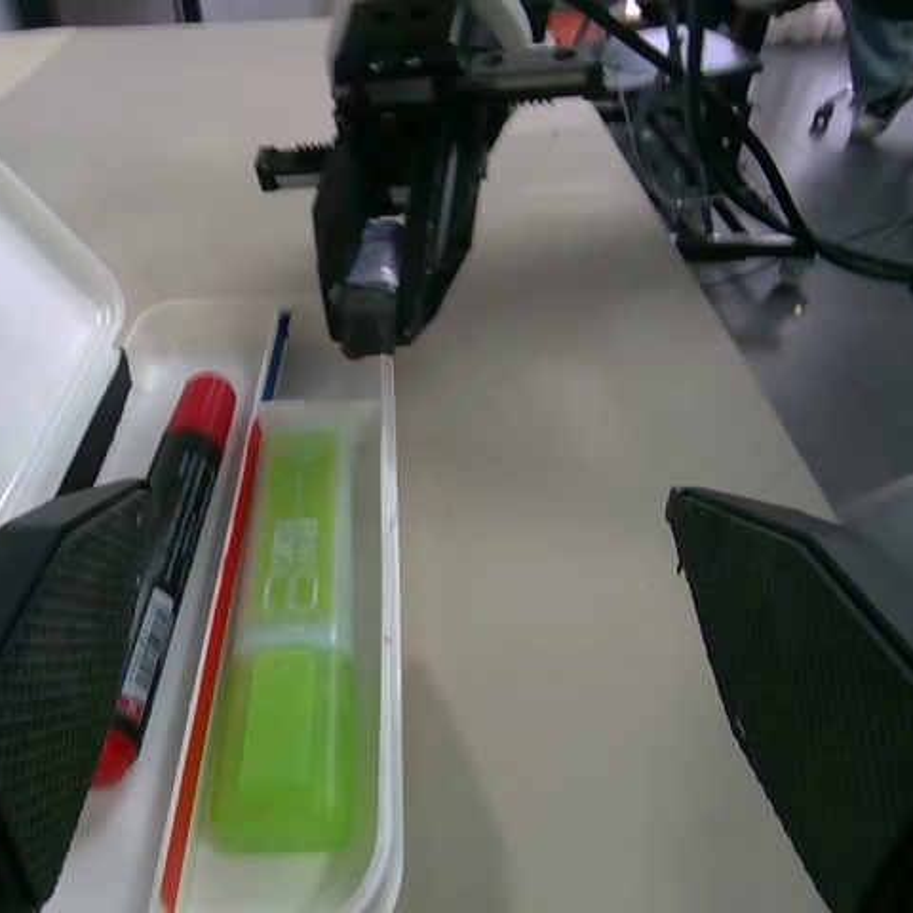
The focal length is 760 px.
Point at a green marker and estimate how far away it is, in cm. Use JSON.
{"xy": [286, 721], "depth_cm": 14.8}
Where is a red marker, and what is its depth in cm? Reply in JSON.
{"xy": [185, 466], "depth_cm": 19.7}
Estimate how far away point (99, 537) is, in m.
0.08
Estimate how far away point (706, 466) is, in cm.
20.8
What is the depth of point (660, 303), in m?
0.27
